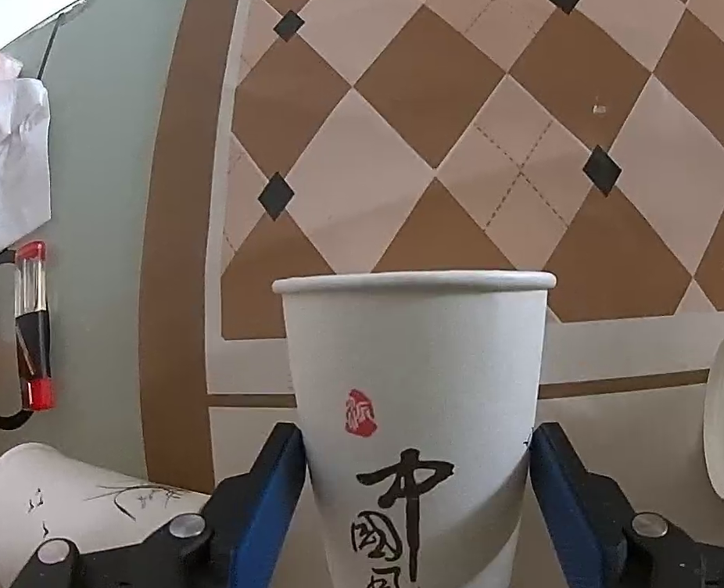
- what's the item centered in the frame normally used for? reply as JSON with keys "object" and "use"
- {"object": "paper cup", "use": "holding drinks"}
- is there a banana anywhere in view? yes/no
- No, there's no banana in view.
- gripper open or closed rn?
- It's partly open, with the jaws closed against the sides of a white paper cup.
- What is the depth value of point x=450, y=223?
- 7.7 in
